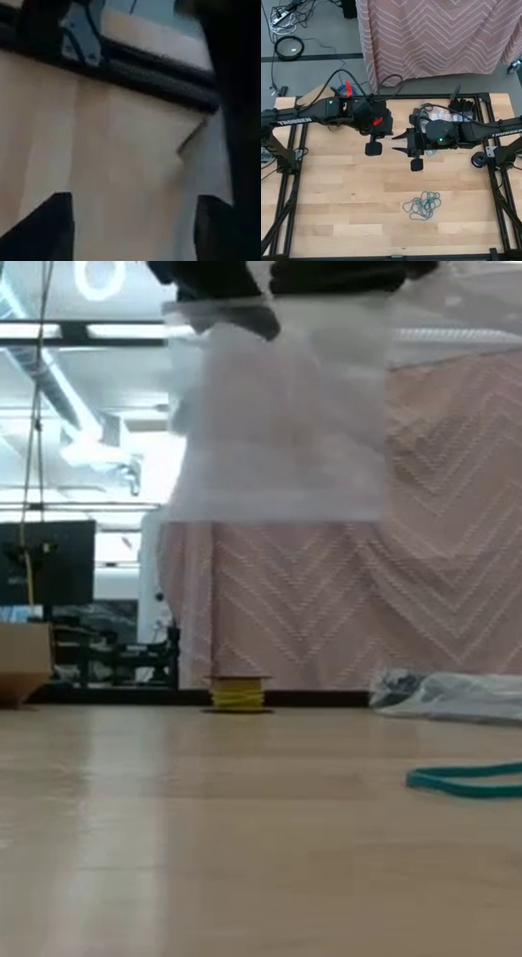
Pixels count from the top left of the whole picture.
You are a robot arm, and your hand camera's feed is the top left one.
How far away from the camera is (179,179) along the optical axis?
54.0 centimetres

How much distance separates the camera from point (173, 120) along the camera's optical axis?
0.61 meters

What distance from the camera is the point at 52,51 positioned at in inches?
22.71

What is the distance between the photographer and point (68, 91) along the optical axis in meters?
0.56

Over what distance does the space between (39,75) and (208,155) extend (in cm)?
22.1

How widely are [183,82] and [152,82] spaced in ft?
0.18

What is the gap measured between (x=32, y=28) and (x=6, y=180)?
0.21 metres

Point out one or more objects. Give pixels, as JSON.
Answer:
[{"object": "bag", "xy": [188, 186]}]

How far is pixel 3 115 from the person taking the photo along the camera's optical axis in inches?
19.39

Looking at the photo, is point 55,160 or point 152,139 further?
point 152,139

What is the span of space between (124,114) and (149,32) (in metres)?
0.20

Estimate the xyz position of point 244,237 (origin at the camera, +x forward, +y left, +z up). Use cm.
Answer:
(8.2, -1.9, -1.8)

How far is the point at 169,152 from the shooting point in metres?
0.56

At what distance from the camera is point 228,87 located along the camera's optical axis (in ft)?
0.42

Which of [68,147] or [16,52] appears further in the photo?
[16,52]

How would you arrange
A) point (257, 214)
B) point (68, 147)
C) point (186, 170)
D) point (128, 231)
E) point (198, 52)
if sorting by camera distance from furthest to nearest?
1. point (198, 52)
2. point (186, 170)
3. point (68, 147)
4. point (128, 231)
5. point (257, 214)

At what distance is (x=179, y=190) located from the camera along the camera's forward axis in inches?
20.76

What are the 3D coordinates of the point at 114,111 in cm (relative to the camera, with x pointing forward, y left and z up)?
(57.3, 2.0, 2.3)
